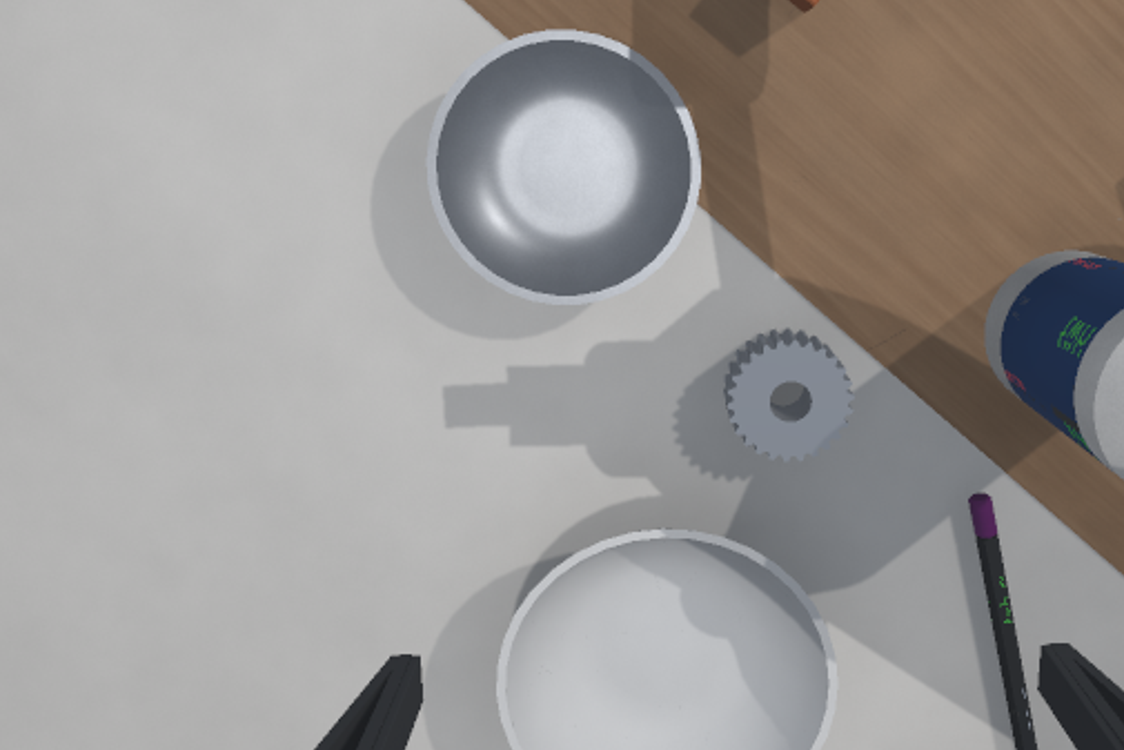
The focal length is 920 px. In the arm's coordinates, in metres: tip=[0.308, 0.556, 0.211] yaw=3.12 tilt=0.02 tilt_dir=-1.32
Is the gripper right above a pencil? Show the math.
Pencil: pixel (1007, 648)
Going straight down, the gripper lands at: (691, 388)
Offset right in the picture ~ 0.111 m
Offset up in the picture ~ -0.096 m
Picture right, in the arm's axes = (cos(yaw), sin(yaw)) = (cos(3.12), sin(3.12)) = (-1.000, 0.022)
Picture up, in the arm's axes = (-sin(yaw), cos(yaw)) = (-0.022, -1.000)
Move = offset right * picture right + offset up * picture up = 0.111 * (-1.000, 0.022) + (-0.096) * (-0.022, -1.000) = (-0.109, 0.098) m
New position = tip + move = (0.308, 0.556) + (-0.109, 0.098) = (0.199, 0.654) m
Distance to move = sqrt((-0.109)**2 + 0.098**2) = 0.147 m
Lined up (within 0.02 m)? 0.147 >= 0.02, so no
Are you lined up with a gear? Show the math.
Gear: pixel (797, 417)
Going straight down, the gripper lands at: (691, 388)
Offset right in the picture ~ 0.034 m
Offset up in the picture ~ -0.006 m
Picture right, in the arm's axes = (cos(yaw), sin(yaw)) = (cos(3.12), sin(3.12)) = (-1.000, 0.022)
Picture up, in the arm's axes = (-sin(yaw), cos(yaw)) = (-0.022, -1.000)
Move = offset right * picture right + offset up * picture up = 0.034 * (-1.000, 0.022) + (-0.006) * (-0.022, -1.000) = (-0.034, 0.007) m
New position = tip + move = (0.308, 0.556) + (-0.034, 0.007) = (0.274, 0.563) m
Distance to move = sqrt((-0.034)**2 + 0.007**2) = 0.035 m
Lined up (within 0.02 m)? 0.035 >= 0.02, so no
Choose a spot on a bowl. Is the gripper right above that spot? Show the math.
Bowl: pixel (564, 168)
Going straight down, the gripper lands at: (691, 388)
Offset right in the picture ~ -0.041 m
Offset up in the picture ~ 0.076 m
Picture right, in the arm's axes = (cos(yaw), sin(yaw)) = (cos(3.12), sin(3.12)) = (-1.000, 0.022)
Picture up, in the arm's axes = (-sin(yaw), cos(yaw)) = (-0.022, -1.000)
Move = offset right * picture right + offset up * picture up = -0.041 * (-1.000, 0.022) + 0.076 * (-0.022, -1.000) = (0.039, -0.077) m
New position = tip + move = (0.308, 0.556) + (0.039, -0.077) = (0.347, 0.479) m
Distance to move = sqrt(0.039**2 + (-0.077)**2) = 0.086 m
Lined up (within 0.02 m)? 0.086 >= 0.02, so no
